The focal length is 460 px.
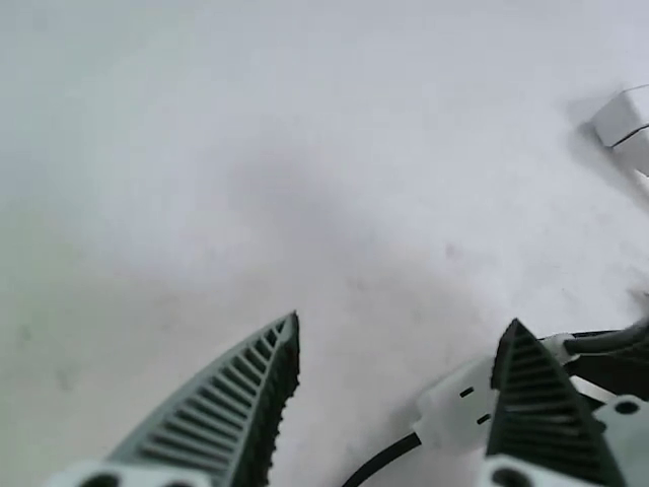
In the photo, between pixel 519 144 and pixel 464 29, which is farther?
pixel 464 29

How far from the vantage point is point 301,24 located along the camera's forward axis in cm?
27.5

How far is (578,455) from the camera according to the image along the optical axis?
85 mm

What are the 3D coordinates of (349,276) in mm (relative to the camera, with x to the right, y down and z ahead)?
(12, 16, 223)

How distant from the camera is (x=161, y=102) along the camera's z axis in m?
0.25

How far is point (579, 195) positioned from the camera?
0.24 m

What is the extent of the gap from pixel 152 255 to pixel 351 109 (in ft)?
0.43

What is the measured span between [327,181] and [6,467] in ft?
0.62

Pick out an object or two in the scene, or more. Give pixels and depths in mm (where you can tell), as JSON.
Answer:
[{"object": "black cord", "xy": [384, 460]}, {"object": "white socket", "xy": [455, 411], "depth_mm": 197}]

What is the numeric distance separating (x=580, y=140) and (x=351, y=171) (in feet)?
0.42

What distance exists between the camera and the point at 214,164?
24.1 cm

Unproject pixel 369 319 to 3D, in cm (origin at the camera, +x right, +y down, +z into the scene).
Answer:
(2.1, 3.6, 21.6)

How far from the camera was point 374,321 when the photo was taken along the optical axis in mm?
215

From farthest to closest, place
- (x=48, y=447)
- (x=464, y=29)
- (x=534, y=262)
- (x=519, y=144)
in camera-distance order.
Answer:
1. (x=464, y=29)
2. (x=519, y=144)
3. (x=534, y=262)
4. (x=48, y=447)

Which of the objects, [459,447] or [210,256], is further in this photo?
[210,256]

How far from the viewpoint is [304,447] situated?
196 millimetres

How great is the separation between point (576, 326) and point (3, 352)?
26.3 centimetres

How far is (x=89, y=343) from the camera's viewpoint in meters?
0.21
